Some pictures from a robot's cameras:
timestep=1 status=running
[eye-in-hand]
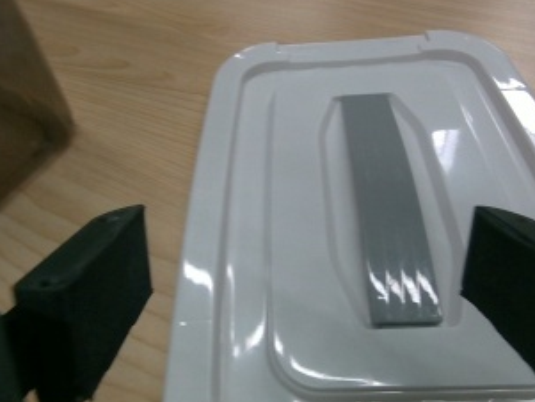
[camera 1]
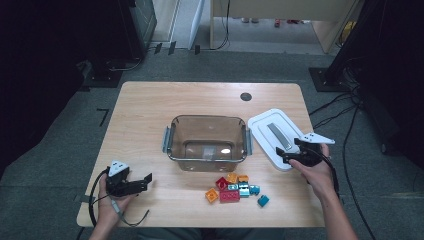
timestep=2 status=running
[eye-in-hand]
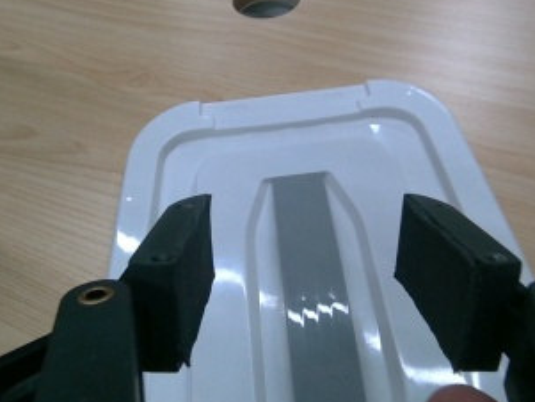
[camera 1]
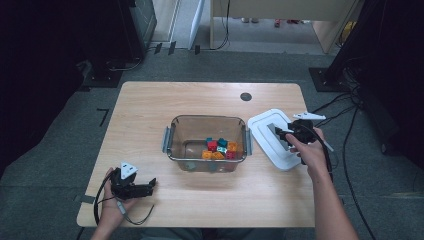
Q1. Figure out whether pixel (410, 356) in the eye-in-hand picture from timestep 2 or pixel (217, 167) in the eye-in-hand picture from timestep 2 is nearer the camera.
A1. pixel (410, 356) in the eye-in-hand picture from timestep 2

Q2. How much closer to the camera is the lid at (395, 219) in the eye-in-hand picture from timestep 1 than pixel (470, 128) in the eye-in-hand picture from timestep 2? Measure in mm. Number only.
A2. 43

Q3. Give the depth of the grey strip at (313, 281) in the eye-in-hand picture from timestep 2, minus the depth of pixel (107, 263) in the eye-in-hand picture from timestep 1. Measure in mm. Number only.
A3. 82

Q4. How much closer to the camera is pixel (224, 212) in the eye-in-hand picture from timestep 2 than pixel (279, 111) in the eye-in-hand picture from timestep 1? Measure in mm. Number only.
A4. 29

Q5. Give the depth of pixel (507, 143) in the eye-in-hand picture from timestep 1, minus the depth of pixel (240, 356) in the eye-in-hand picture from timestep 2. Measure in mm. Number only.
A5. 43

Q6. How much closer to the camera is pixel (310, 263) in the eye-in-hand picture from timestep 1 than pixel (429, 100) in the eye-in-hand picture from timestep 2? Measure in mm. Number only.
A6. 46

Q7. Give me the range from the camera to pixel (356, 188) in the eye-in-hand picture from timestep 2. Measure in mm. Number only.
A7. 183

